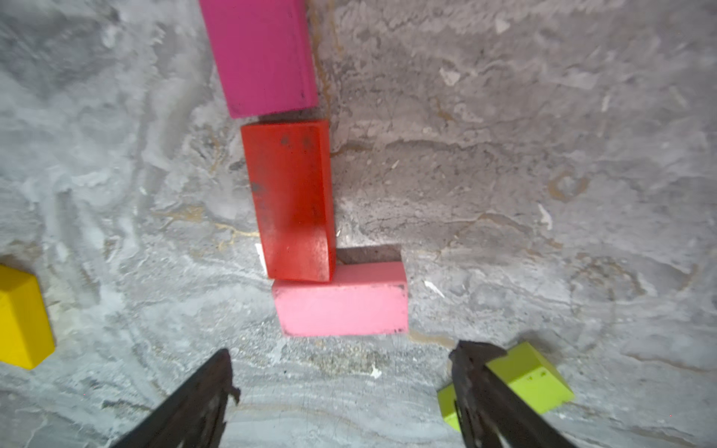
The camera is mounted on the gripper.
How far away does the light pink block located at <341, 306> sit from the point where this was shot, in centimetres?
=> 11.1 cm
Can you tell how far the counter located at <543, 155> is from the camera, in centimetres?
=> 9.5 cm
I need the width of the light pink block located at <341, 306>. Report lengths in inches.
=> 1.2 in
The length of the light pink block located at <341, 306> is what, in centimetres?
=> 5.9 cm
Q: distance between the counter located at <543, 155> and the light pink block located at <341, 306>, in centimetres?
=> 9.8 cm
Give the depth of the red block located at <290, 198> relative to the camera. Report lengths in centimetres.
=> 9.3 cm
